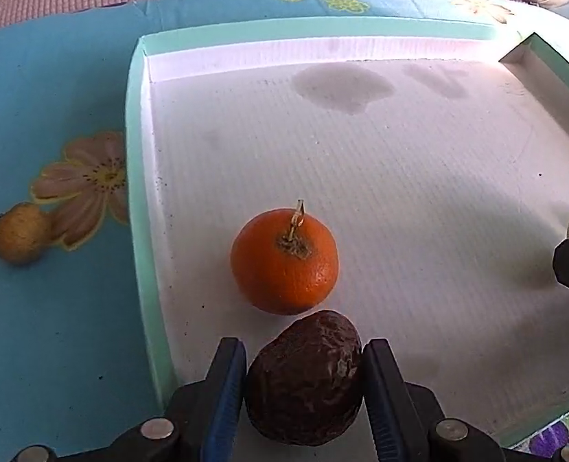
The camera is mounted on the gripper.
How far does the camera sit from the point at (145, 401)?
5.1 inches.
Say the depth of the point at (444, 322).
6.0 inches.
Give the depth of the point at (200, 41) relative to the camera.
8.5 inches.
